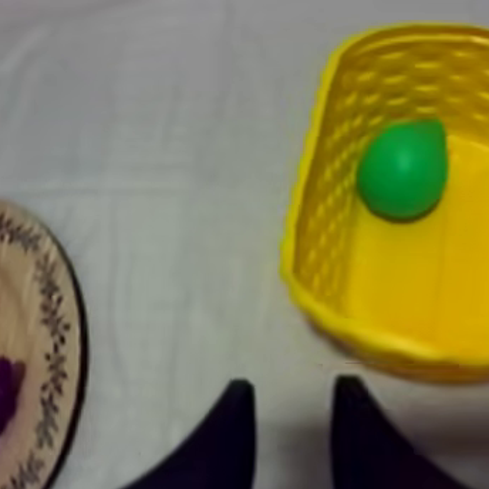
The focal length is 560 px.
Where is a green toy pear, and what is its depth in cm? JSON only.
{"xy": [401, 169], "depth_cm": 35.5}
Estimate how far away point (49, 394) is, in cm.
34.6
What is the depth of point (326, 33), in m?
0.472
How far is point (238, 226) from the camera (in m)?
0.399
